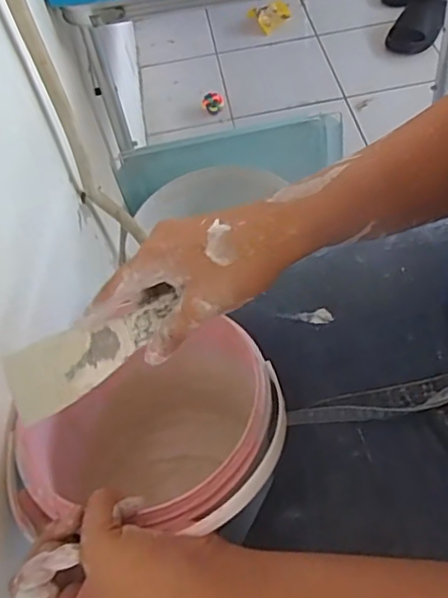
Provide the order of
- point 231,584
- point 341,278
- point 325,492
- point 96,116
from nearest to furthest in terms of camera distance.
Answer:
1. point 231,584
2. point 325,492
3. point 341,278
4. point 96,116

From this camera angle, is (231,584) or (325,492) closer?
(231,584)

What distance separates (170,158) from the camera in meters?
0.946

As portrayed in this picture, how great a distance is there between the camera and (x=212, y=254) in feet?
1.196

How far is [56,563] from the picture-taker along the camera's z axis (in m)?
0.377

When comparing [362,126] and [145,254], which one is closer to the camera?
[145,254]

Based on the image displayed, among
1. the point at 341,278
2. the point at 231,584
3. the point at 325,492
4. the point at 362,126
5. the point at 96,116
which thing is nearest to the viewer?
the point at 231,584

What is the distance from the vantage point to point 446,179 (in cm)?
37.0

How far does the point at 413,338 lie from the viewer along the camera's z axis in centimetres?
44.9

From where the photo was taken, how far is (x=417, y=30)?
59.44 inches

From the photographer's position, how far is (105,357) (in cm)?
43.0

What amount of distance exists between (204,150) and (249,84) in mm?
687

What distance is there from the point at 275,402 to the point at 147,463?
224 millimetres

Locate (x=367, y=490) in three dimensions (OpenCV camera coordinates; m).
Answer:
(0.098, 0.126, 0.419)

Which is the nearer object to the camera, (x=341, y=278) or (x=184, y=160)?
(x=341, y=278)

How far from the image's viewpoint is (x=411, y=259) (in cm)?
48.5

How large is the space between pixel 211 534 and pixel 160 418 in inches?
10.37

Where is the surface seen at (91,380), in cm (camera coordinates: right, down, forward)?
(-9.0, 5.3, 43.2)

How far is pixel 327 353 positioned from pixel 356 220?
14.1 centimetres

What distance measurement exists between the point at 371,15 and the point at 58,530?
1.664m

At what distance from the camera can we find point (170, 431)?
64.4cm

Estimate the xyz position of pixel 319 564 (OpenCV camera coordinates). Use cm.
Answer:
(5.6, 14.9, 36.5)

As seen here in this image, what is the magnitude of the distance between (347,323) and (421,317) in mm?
59
